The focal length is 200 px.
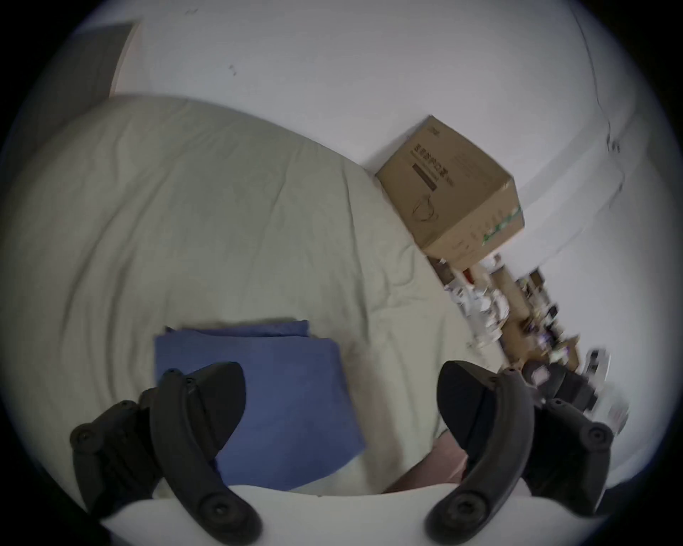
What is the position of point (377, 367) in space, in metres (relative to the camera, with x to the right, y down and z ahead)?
(0.062, 0.164, 0.326)

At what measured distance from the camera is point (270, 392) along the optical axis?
0.208 m

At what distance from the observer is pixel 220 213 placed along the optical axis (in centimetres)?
30.7

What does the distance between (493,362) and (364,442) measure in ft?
2.585

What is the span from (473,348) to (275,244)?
0.741 m

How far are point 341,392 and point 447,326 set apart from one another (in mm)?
463

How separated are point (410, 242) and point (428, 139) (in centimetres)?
58.7

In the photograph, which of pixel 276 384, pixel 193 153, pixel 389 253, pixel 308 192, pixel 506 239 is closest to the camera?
pixel 276 384

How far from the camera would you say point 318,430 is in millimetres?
209

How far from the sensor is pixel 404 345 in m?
0.402

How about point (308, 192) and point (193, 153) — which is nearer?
point (193, 153)

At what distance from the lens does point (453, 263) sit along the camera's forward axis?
95.9cm

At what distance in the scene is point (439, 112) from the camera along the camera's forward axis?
2.555 feet

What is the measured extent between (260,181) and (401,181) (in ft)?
2.496

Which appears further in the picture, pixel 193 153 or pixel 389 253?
pixel 389 253

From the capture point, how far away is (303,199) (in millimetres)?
481

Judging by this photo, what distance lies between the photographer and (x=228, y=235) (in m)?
0.295

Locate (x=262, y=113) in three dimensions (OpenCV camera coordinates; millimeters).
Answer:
(-346, -702, 655)

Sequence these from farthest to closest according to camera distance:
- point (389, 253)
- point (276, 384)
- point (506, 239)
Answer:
1. point (506, 239)
2. point (389, 253)
3. point (276, 384)

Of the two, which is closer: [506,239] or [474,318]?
[474,318]

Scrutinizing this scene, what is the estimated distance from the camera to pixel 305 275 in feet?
1.142

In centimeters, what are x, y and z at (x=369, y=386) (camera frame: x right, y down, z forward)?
(4.4, 18.3, 29.4)

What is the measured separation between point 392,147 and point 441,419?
1208mm
